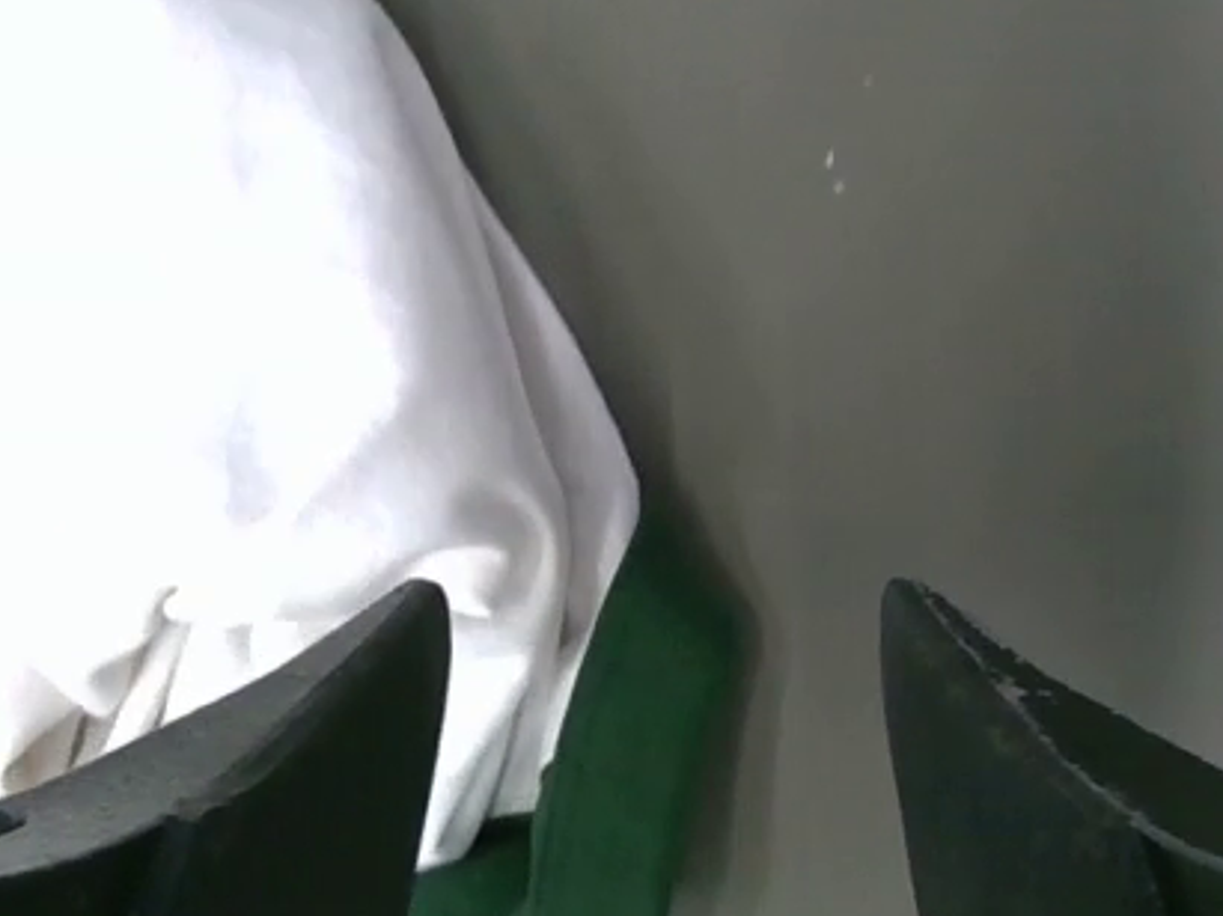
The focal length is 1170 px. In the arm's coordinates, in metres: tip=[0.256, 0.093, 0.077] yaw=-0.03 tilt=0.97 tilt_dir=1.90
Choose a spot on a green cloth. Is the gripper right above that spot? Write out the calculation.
Green cloth: pixel (560, 893)
Spot straight below the gripper: (838, 546)
Error right in the image ~ -0.041 m
Error up in the image ~ -0.060 m
Image right, in the arm's axes = (cos(yaw), sin(yaw)) = (cos(-0.03), sin(-0.03)) = (1.000, -0.030)
Image up, in the arm's axes = (-sin(yaw), cos(yaw)) = (0.030, 1.000)
Move = error right * image right + error up * image up = -0.041 * (1.000, -0.030) + (-0.060) * (0.030, 1.000) = (-0.043, -0.059) m
Goal = tip + move = (0.256, 0.093) + (-0.043, -0.059) = (0.213, 0.034) m
Distance to move = sqrt((-0.043)**2 + (-0.059)**2) = 0.073 m
Lined up (within 0.02 m)? 0.073 >= 0.02, so no
